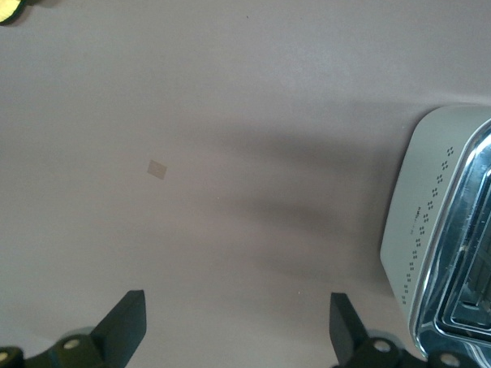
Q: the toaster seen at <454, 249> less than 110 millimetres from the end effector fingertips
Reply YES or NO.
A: NO.
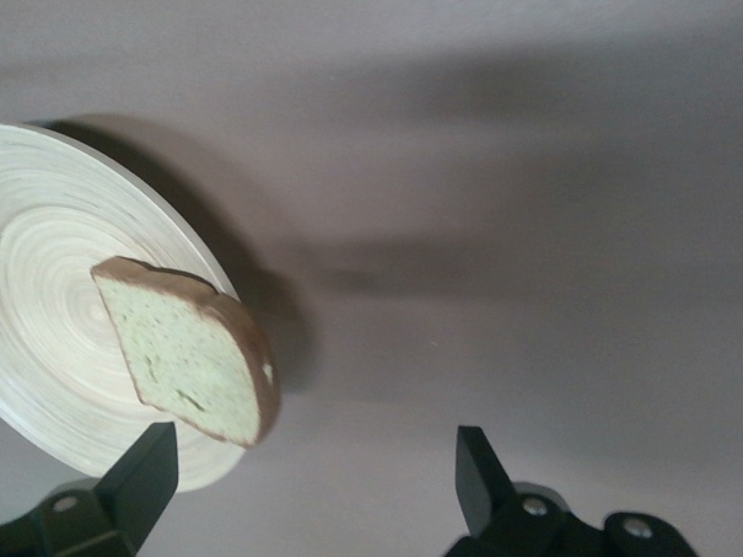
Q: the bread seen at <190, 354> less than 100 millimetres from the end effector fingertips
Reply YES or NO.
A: NO.
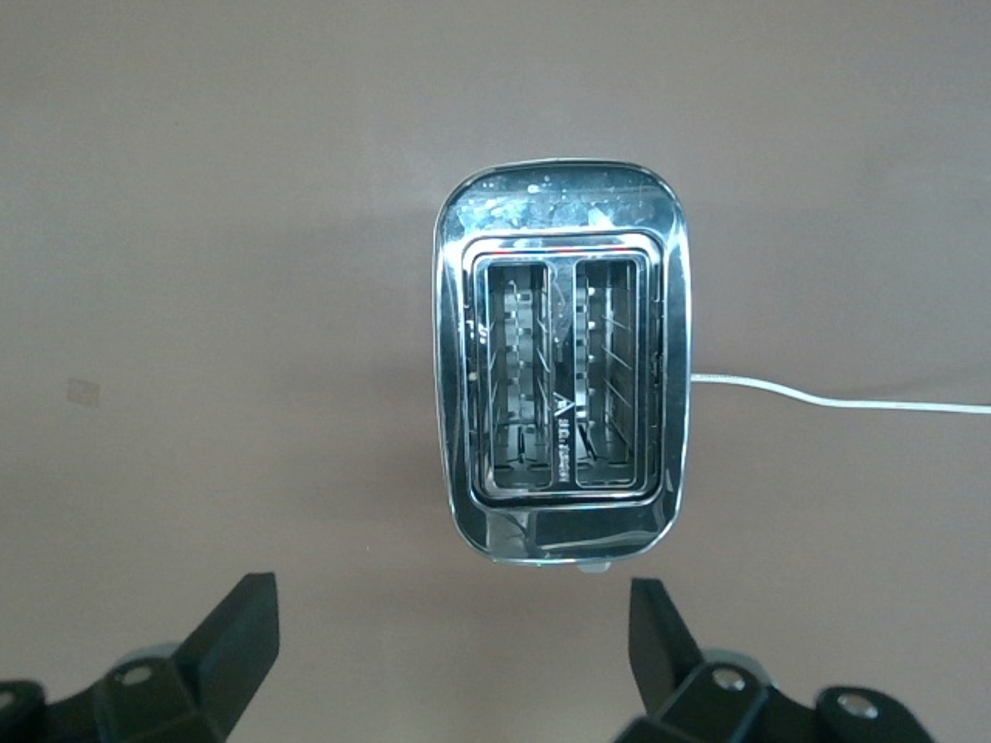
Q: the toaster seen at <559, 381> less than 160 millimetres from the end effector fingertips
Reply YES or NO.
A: NO.
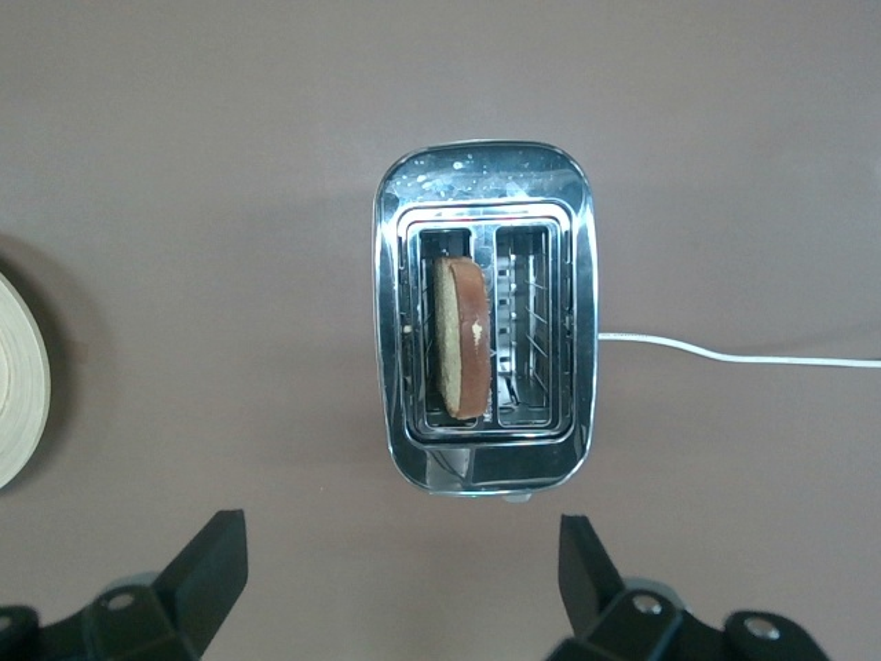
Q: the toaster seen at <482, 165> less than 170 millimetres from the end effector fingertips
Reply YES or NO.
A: NO.
